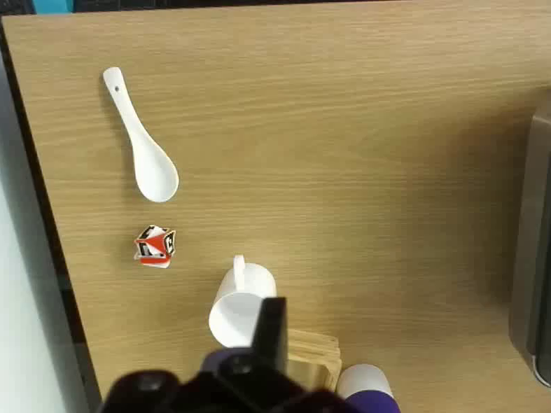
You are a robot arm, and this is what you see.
Input: Ignore everything else; how wide is the small red-white cube? No need to be exact. Tell me briefly.
Output: The small red-white cube is roughly 4 cm across.
Input: What's the distance between the small red-white cube at (x=155, y=246) and the white spoon at (x=148, y=157)? No need to be exact. Use a full sentence.
Output: From the small red-white cube to the white spoon it is 9 cm.
